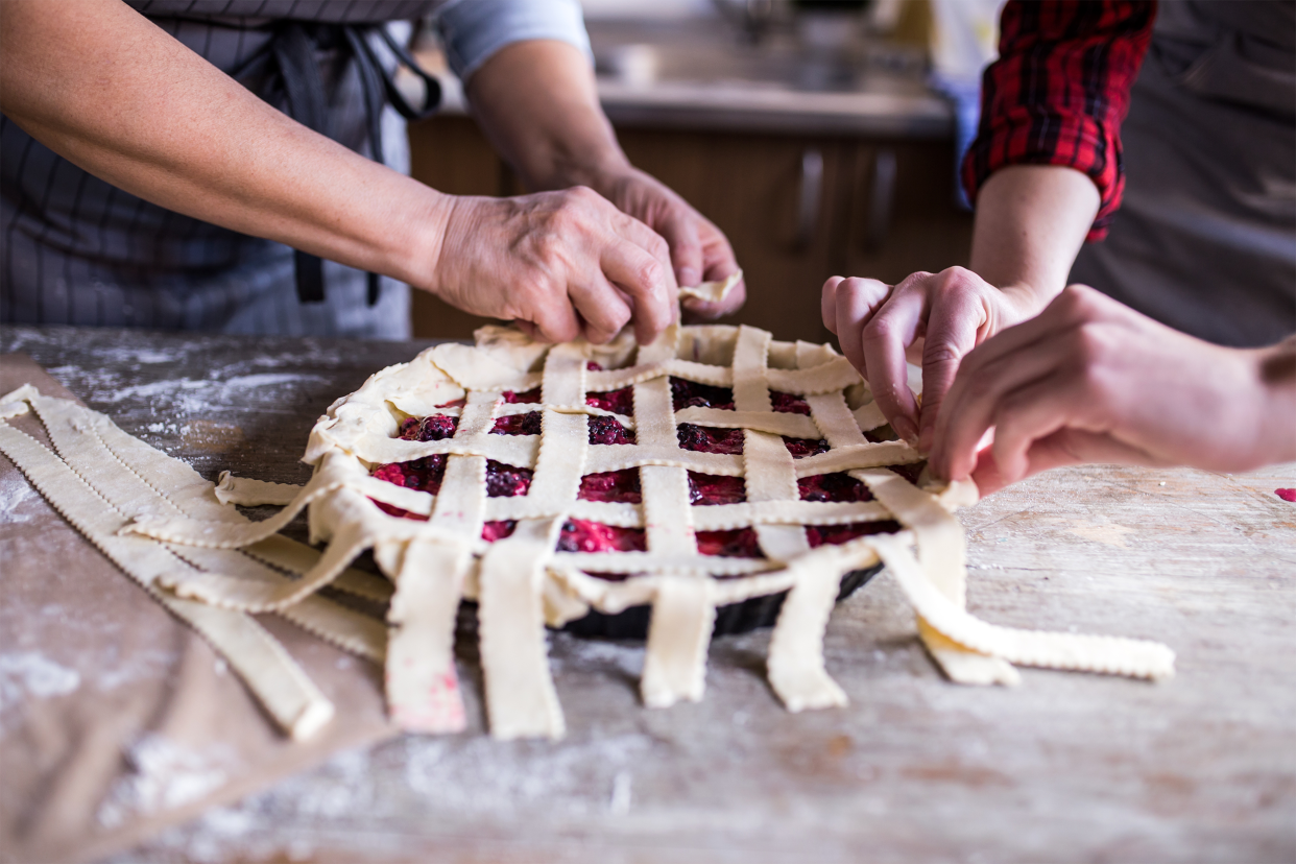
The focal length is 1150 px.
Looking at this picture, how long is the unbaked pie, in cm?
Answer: 40.7 cm
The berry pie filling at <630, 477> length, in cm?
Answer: 22.7 cm
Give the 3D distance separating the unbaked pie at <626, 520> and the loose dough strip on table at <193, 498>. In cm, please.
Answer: 19.0 cm
